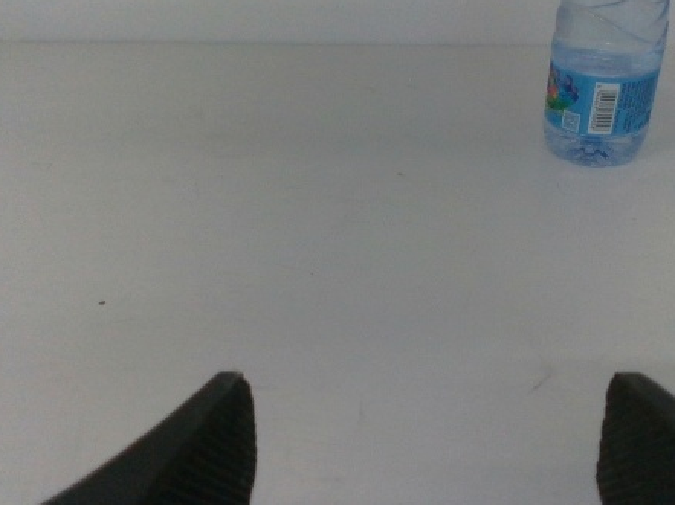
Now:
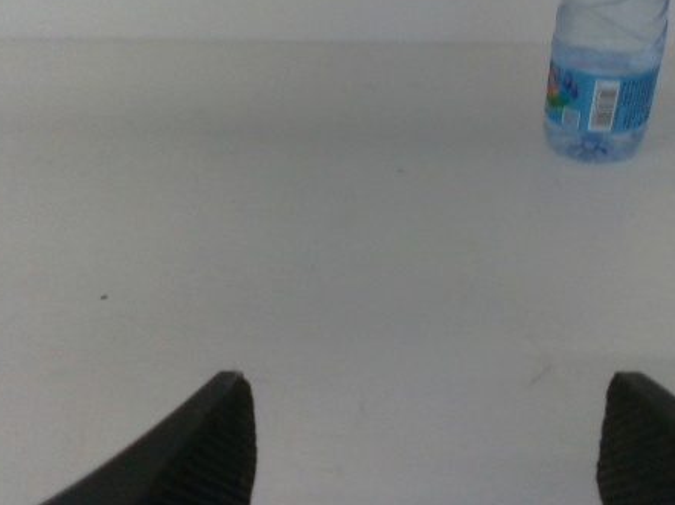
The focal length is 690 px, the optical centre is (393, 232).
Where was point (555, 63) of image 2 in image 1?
[554, 65]
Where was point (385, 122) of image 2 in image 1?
[385, 126]
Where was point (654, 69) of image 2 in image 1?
[654, 71]
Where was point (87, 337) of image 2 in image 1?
[85, 342]
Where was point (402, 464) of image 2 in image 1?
[402, 469]
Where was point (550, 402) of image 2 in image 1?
[552, 406]
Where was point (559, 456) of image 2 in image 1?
[561, 461]
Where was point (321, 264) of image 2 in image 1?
[320, 268]
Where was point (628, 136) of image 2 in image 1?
[628, 139]
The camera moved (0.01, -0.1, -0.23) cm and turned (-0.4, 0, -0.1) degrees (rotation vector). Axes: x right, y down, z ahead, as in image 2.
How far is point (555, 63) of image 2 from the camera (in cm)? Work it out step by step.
In image 1: (554, 65)
Lens distortion: small
With the camera's turn undone = (554, 65) rotated by (0.4, 0, 0.1) degrees = (555, 60)
Disparity in y = 60 - 63 = -3 px, too small to triangulate
Depth by eye ≈ 42.4 cm
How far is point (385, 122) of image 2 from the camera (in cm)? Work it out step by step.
In image 1: (385, 126)
Lens distortion: small
With the camera's turn undone = (385, 126) rotated by (0.4, 0, 0.1) degrees = (385, 121)
Disparity in y = 121 - 122 = -1 px, too small to triangulate
Depth by eye ≈ 49.8 cm
